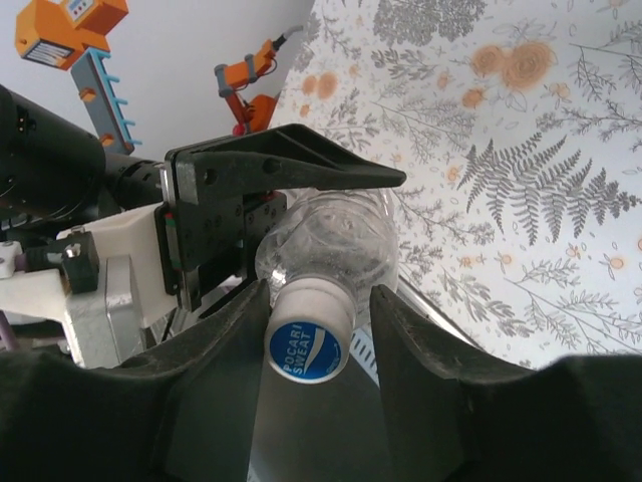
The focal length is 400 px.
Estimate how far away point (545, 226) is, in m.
0.362
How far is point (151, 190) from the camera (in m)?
0.230
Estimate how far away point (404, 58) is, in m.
0.482
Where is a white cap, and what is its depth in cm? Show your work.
Location: (308, 335)
Endpoints: (301, 381), (318, 279)
Apparent span = sqrt((318 - 301)**2 + (381 - 279)**2) = 103 px
Actual span ~ 3.6 cm
Distance from the camera = focal length * actual span / apparent span = 400 * 3.6 / 103 = 14.0 cm
